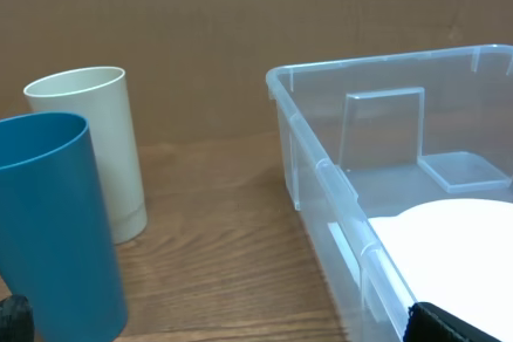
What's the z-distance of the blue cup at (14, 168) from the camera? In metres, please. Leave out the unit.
0.199
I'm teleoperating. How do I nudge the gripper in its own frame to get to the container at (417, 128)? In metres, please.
right 0.233, down 0.071, forward 0.365
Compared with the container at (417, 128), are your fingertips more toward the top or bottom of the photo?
bottom
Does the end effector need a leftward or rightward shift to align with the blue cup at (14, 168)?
left
